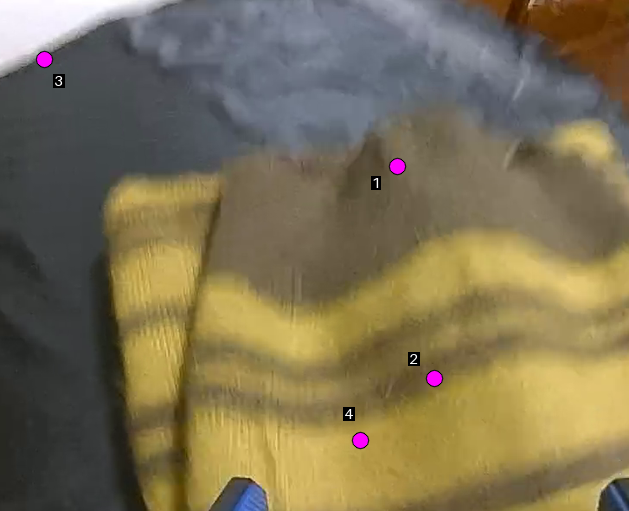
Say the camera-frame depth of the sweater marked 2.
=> From the lens, the sweater marked 2 is about 147mm away.
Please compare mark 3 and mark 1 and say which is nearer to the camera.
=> Of mark 1 and mark 3, the one nearer the lens is mark 1.
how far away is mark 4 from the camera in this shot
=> Mark 4 appears at a camera distance of 146mm.
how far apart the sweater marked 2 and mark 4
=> Between the sweater marked 2 and mark 4, the distance is 28mm.
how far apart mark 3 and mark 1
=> As the crow flies, mark 3 to mark 1 is 368mm.
